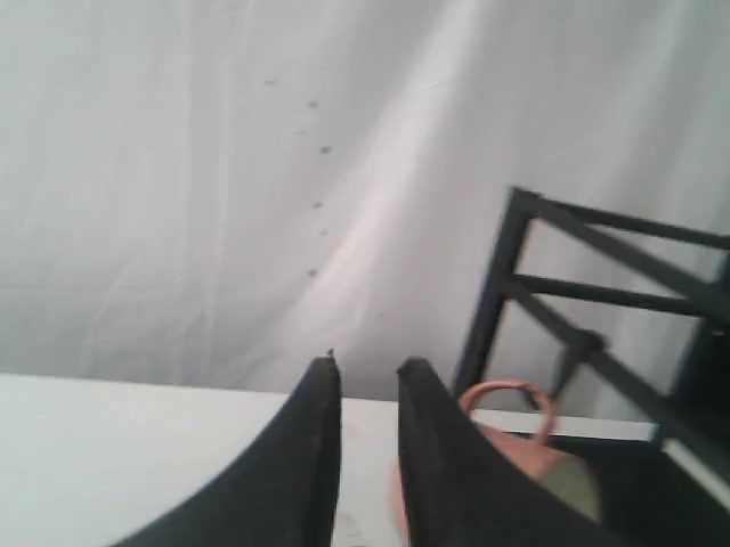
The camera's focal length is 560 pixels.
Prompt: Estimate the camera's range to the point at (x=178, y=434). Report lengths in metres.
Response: 0.618

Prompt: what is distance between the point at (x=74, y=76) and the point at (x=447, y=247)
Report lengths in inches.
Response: 21.1

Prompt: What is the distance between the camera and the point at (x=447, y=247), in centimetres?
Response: 84.5

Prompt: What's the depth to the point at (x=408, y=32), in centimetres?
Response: 69.8

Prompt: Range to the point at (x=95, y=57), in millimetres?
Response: 654

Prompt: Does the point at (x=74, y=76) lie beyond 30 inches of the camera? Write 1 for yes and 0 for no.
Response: 0

